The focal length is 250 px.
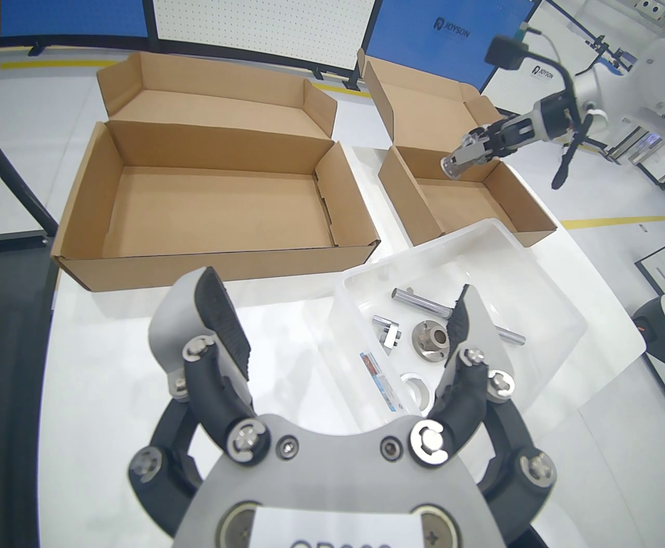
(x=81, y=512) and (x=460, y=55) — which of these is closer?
(x=81, y=512)

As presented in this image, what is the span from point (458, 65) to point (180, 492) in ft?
9.36

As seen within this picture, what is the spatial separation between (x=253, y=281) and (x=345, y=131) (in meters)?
1.54

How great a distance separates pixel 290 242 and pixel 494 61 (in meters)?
0.34

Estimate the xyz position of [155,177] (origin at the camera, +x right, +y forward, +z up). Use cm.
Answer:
(-25.5, 35.8, 14.7)

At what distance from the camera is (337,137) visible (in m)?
1.47

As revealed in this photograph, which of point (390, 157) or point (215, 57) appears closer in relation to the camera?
point (390, 157)

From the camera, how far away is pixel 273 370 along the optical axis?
26.8 cm

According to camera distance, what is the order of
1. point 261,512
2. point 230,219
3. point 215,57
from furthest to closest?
point 215,57, point 230,219, point 261,512

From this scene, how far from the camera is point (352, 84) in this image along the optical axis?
1844 mm

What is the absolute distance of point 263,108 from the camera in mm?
471

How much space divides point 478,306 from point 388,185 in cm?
41.7

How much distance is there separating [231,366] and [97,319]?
0.852ft

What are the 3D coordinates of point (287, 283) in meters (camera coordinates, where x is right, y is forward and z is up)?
(-0.052, 0.328, -0.010)

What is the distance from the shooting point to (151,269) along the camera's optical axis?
24.7 cm

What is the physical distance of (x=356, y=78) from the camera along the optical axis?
1.84 metres

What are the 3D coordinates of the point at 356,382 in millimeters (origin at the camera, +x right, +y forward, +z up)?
(35, 285, -124)

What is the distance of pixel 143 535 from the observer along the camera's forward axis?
17.2 cm

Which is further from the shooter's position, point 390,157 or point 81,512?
point 390,157

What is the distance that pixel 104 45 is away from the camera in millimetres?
1265

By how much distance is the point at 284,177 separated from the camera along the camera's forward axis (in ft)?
1.42

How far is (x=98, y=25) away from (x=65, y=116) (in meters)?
0.68

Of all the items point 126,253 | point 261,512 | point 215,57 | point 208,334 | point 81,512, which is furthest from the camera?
point 215,57
